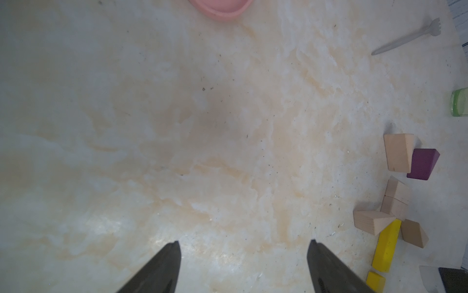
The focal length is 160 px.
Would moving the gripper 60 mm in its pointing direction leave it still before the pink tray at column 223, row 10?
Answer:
Yep.
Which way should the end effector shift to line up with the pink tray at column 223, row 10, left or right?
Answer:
Left, that's it.
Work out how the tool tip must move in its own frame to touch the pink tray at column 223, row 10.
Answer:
You'd move 12 mm left, 127 mm up and 122 mm forward.
